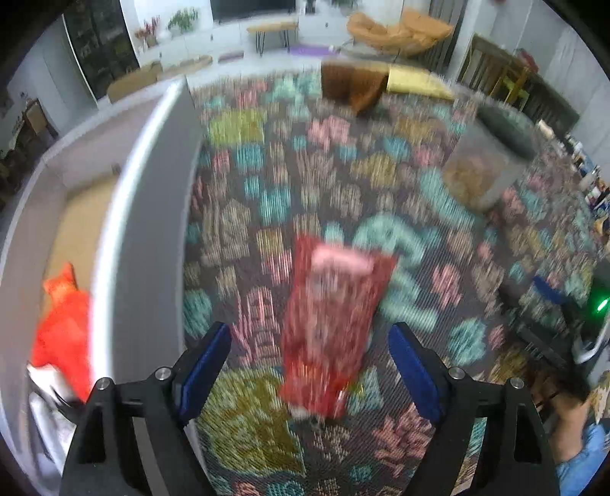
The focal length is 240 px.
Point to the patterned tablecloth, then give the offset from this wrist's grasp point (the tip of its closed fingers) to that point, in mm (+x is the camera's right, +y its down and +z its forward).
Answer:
[305, 171], offset (-4, -143, 137)

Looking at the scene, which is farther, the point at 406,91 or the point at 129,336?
the point at 406,91

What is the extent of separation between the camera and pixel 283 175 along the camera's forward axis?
265 millimetres

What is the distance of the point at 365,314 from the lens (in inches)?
6.87

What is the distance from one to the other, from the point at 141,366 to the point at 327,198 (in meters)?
0.23

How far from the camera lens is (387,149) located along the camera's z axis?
28.9 centimetres

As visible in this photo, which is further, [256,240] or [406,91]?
[406,91]

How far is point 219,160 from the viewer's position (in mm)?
276

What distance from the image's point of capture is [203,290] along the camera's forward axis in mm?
211

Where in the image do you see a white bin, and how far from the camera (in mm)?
(153, 190), 153 mm

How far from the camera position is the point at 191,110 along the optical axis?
8.71 inches

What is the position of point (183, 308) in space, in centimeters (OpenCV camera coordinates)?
(-12.1, 4.5, 20.3)

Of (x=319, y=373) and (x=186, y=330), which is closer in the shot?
(x=319, y=373)

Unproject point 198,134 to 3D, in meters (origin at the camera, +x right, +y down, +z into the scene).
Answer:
(-0.147, -0.171, 0.255)

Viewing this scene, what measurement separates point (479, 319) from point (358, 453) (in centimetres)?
18.5

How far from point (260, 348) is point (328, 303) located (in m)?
0.07

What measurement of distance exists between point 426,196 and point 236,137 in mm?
271

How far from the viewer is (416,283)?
21.7 cm

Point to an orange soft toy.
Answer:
(61,324)

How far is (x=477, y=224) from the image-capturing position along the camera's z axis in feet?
0.81

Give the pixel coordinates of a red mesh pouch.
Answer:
(332,327)
